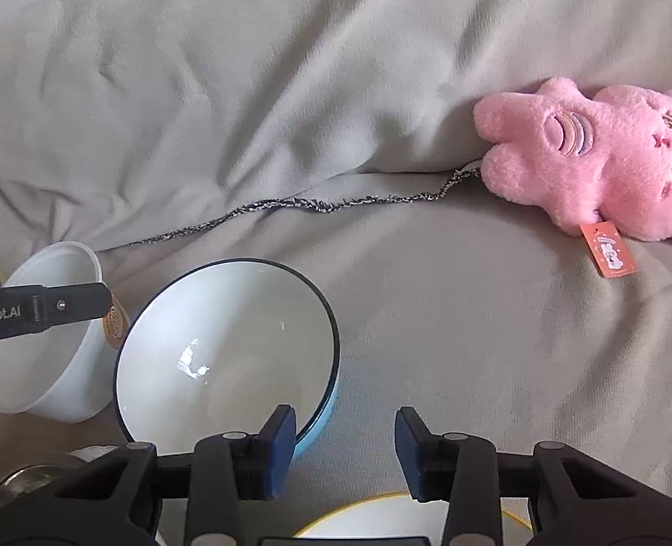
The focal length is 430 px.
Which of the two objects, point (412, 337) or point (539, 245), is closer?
point (412, 337)

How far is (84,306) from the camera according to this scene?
7.74 inches

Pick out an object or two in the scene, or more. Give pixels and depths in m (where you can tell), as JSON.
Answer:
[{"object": "pink plush toy", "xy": [608, 163], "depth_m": 0.303}, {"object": "yellow-rimmed plate", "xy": [396, 516]}, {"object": "blue bowl", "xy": [226, 351], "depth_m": 0.309}, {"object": "grey sofa cover", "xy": [455, 328], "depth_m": 0.305}, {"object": "steel bowl", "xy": [26, 481], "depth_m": 0.223}]

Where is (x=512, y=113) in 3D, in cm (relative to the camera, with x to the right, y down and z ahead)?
(14.9, -13.9, 33.7)

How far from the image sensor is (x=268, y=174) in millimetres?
408

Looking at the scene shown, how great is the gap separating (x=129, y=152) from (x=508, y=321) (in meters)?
0.388

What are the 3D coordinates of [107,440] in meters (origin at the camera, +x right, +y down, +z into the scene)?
(-0.179, 0.126, 0.289)

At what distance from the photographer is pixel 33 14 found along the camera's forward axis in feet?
0.950

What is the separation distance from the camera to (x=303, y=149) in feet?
1.297

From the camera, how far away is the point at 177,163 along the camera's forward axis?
1.365 feet

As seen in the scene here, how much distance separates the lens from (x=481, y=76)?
0.350 meters

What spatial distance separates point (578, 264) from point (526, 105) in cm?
14.0

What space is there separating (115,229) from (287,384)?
0.286 meters

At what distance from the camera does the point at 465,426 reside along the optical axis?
259 mm

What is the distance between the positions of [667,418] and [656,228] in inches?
6.64

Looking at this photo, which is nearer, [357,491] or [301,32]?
[357,491]

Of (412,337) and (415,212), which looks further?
(415,212)

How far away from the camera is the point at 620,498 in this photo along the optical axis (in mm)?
57
